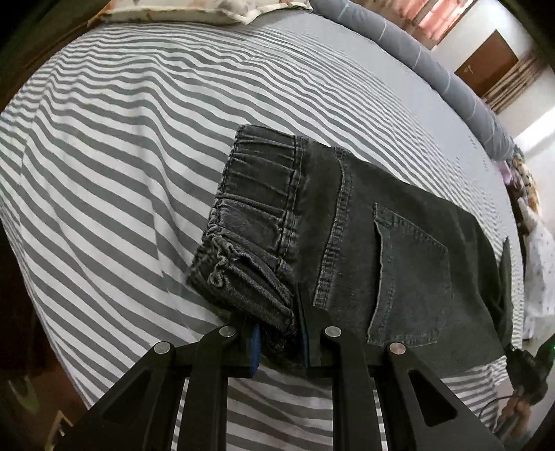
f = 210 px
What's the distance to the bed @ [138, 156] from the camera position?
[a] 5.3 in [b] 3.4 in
a
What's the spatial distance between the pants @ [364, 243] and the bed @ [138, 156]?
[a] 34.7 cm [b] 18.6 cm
b
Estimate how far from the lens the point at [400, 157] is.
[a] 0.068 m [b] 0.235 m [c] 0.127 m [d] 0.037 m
b
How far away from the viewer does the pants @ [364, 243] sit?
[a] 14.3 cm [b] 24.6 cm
a
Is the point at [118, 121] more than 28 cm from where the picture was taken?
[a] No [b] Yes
a
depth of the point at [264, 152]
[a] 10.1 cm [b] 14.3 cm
b
